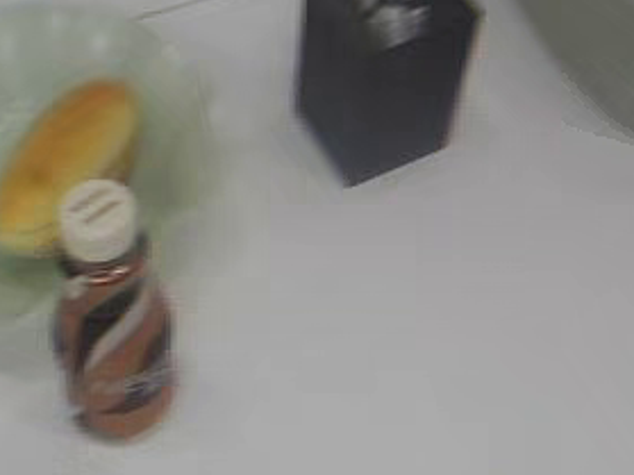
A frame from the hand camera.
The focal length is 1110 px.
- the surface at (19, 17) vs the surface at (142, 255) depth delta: 0.19 meters
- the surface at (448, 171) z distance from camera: 0.68 meters
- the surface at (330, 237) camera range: 0.65 meters
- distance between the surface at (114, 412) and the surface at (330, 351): 0.13 meters
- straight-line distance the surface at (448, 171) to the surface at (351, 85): 0.10 meters
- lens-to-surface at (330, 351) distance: 0.61 meters
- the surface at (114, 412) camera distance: 0.54 meters
